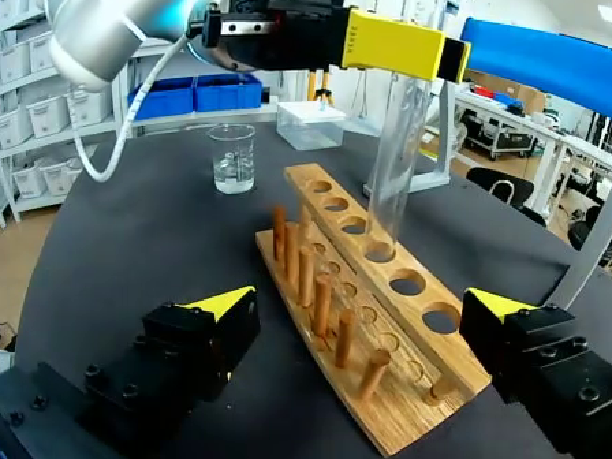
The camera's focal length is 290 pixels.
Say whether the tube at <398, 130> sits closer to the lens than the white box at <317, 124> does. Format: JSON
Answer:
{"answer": true}
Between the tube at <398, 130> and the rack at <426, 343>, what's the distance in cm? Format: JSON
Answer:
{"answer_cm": 10.5}
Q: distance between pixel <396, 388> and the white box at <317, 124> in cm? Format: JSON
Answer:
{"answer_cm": 46.5}
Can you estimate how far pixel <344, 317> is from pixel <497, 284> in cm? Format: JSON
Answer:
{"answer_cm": 21.0}
